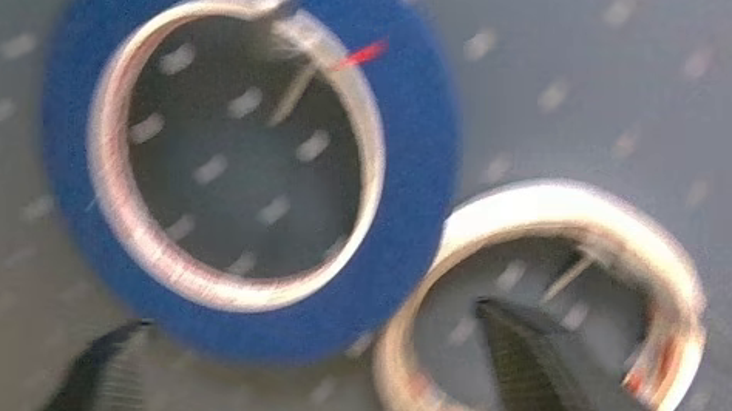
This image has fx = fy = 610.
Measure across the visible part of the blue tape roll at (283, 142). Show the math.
Physical span ~ 14.8 cm
Opposite edges: (44, 142), (457, 142)
Apparent span = 457 - 44 = 413 px
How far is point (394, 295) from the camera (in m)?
0.219
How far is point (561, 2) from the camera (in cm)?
18.2
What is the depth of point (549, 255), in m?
0.217
